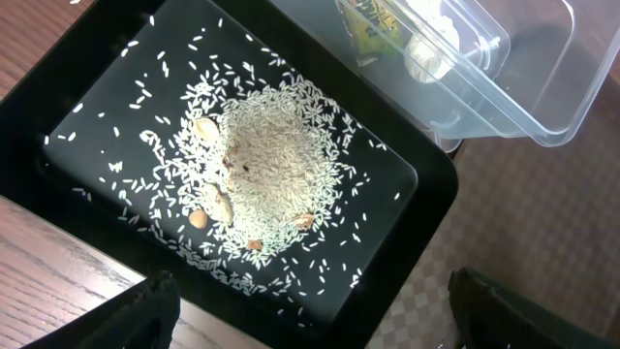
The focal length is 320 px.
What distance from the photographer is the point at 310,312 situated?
25.6cm

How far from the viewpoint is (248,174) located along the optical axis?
0.24 m

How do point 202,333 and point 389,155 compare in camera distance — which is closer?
point 202,333

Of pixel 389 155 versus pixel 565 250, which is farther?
pixel 565 250

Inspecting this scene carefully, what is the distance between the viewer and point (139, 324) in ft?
0.26

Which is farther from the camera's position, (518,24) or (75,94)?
(518,24)

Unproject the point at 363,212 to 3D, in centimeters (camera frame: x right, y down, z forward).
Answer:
(4.3, 3.2, 26.7)

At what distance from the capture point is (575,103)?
0.648 feet

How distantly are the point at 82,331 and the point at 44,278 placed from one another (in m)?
0.20

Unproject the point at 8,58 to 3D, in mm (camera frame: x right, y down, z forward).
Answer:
(-198, -76, 203)

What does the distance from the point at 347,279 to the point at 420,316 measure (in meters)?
0.08

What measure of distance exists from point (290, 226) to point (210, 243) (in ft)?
0.20

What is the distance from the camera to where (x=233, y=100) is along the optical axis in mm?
238

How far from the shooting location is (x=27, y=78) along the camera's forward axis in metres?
0.17

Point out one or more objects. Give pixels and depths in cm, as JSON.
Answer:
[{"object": "black tray", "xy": [88, 88], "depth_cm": 21.4}]

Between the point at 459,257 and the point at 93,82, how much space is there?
331 millimetres

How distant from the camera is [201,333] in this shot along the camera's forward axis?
237 millimetres

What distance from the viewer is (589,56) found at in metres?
0.21
